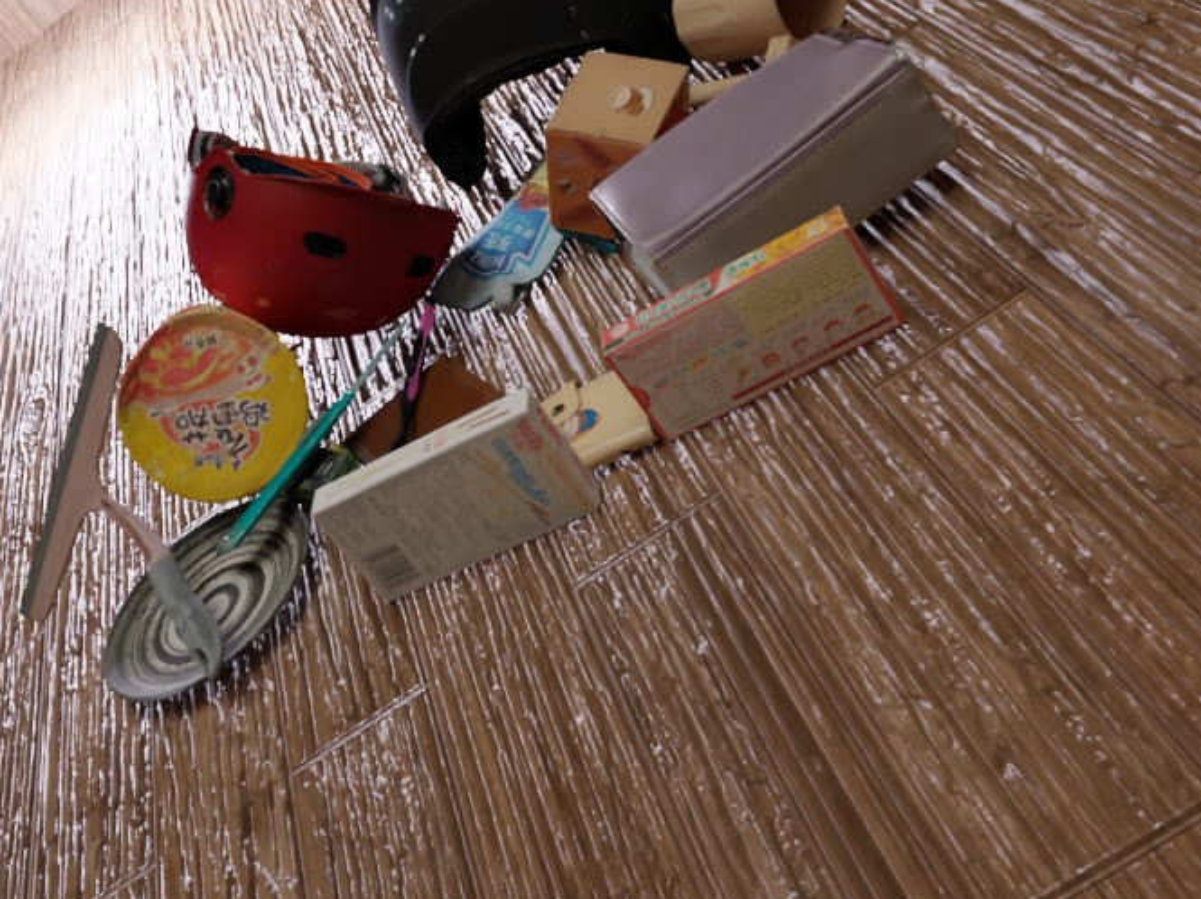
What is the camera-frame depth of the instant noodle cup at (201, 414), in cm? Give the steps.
Edges: (214, 303), (214, 502)
True size across the view ≈ 14.7 cm
Size in the image = 502 - 303 = 199 px
Focal length ≈ 1660 px
Distance from the camera = focal length × true size / size in the image = 1660 × 14.7 / 199 = 122.6 cm
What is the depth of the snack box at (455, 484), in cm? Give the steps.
Edges: (344, 556), (570, 444)
True size across the view ≈ 15.2 cm
Size in the image = √((570 - 344)² + (556 - 444)²) = 252 px
Distance from the camera = focal length × true size / size in the image = 1660 × 15.2 / 252 = 100.1 cm
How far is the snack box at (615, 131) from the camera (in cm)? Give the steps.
Edges: (651, 58), (557, 228)
True size across the view ≈ 13.8 cm
Size in the image = √((651 - 557)² + (228 - 58)²) = 194 px
Distance from the camera = focal length × true size / size in the image = 1660 × 13.8 / 194 = 118.1 cm
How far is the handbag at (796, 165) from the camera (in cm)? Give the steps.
Edges: (627, 259), (922, 74)
True size across the view ≈ 22.1 cm
Size in the image = √((922 - 627)² + (259 - 74)²) = 348 px
Distance from the camera = focal length × true size / size in the image = 1660 × 22.1 / 348 = 105.4 cm
